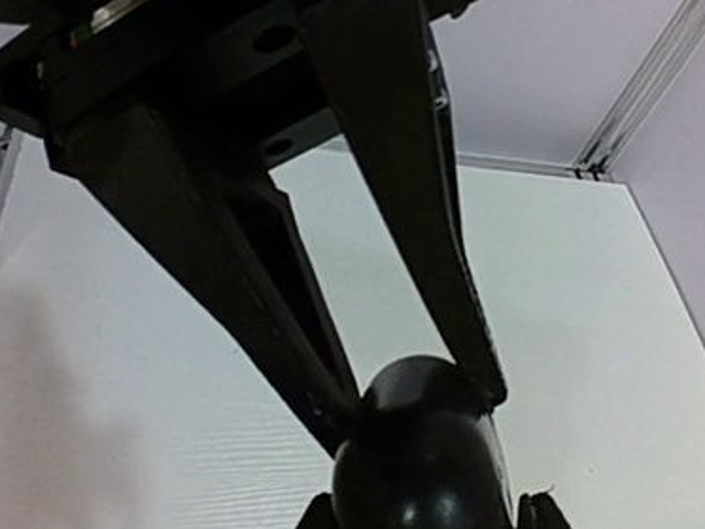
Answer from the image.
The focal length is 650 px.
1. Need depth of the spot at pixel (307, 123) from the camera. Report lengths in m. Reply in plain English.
Depth: 0.147 m.
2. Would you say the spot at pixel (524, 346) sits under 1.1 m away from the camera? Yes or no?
yes
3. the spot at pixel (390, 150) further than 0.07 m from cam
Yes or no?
yes
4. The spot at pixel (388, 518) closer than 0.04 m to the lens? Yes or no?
no
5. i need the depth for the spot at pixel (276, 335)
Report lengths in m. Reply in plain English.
I'd estimate 0.110 m.
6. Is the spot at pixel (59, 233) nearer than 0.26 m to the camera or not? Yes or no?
no
